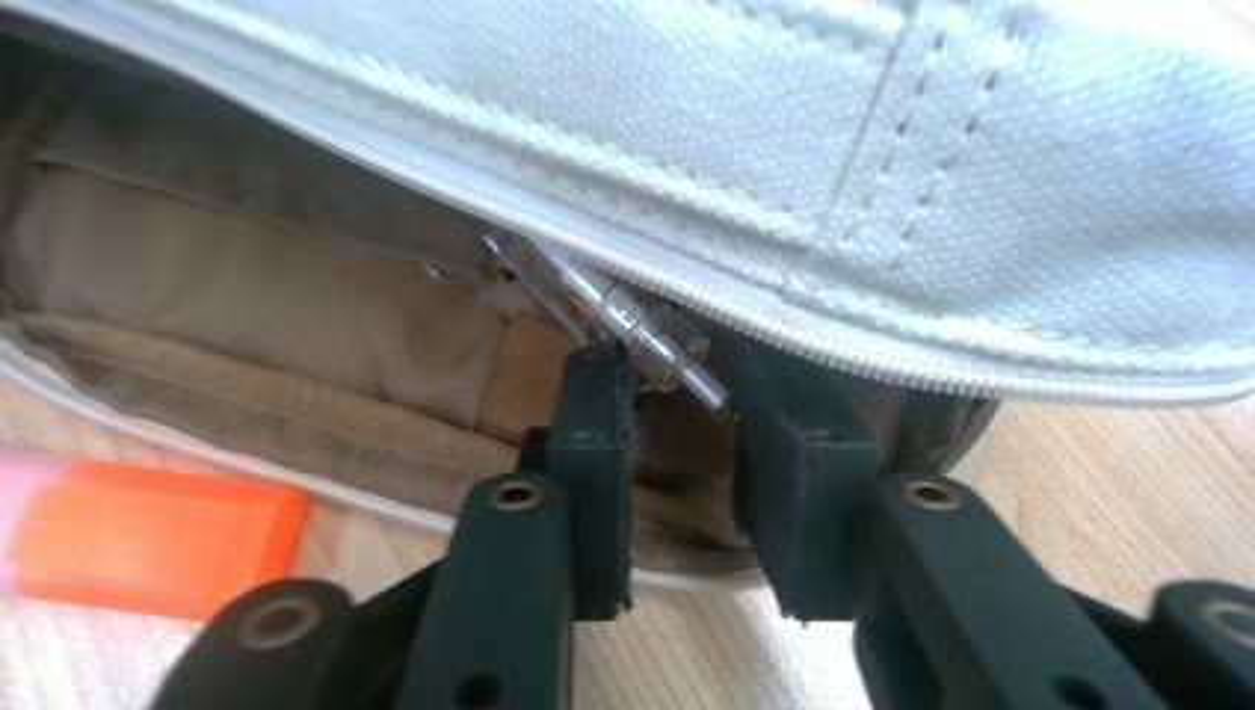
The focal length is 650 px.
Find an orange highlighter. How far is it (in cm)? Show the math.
Position in the image: (131, 539)
Edges: (135, 612), (154, 471)
Span in the image = sqrt((154 - 135)**2 + (612 - 471)**2) = 142 px
True span ~ 2.5 cm
Depth = focal length * true span / span in the image = 650 * 2.5 / 142 = 11.4 cm
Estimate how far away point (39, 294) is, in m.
0.134
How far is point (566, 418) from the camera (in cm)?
7.7
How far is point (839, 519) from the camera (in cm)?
7.4
